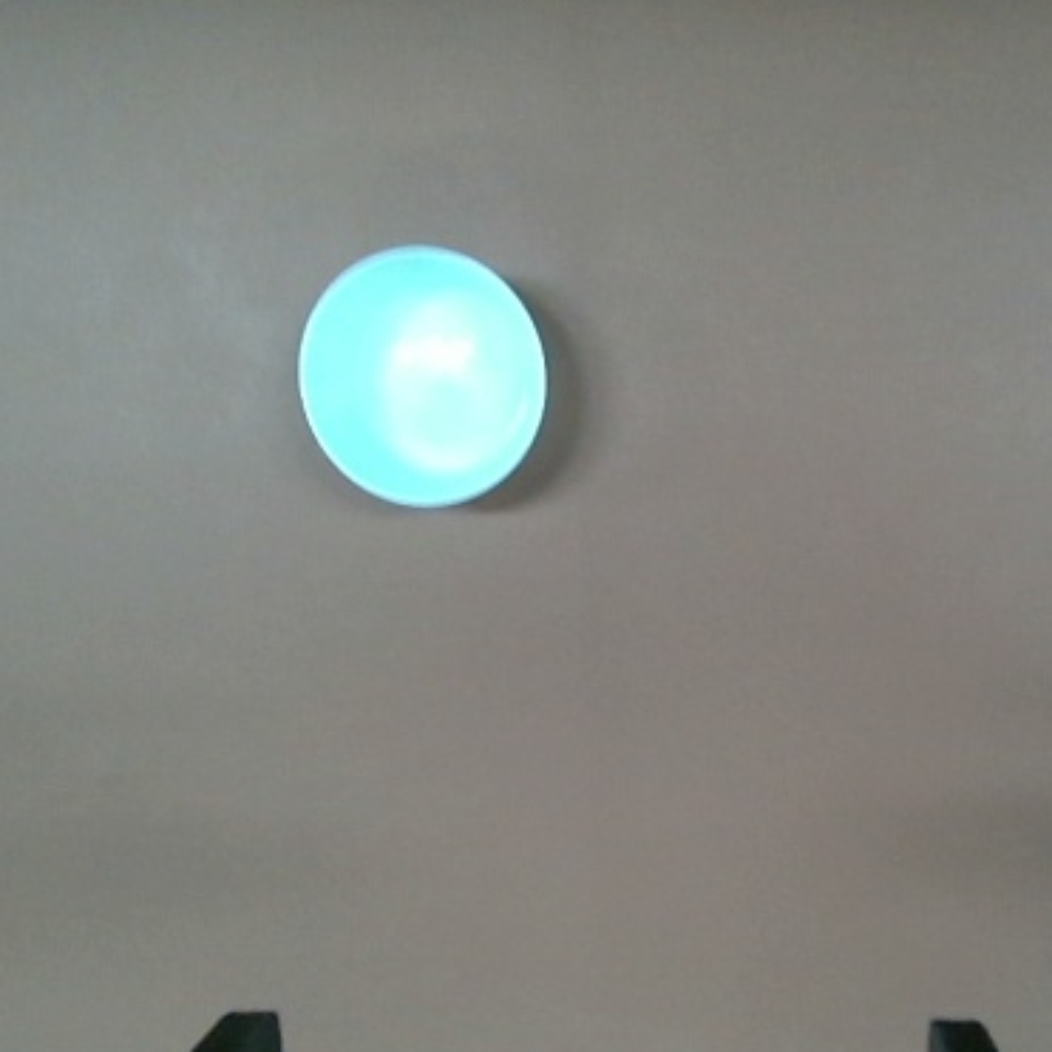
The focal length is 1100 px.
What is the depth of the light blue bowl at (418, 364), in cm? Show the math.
True span ≈ 12.3 cm
Opposite edges: (422, 248), (422, 506)
Apparent span = 506 − 248 = 258 px
Distance from the camera = focal length × true span ÷ apparent span = 1100 × 12.3 ÷ 258 = 52.4 cm
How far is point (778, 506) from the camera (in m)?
0.573
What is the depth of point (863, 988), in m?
0.621
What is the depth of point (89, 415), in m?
0.579
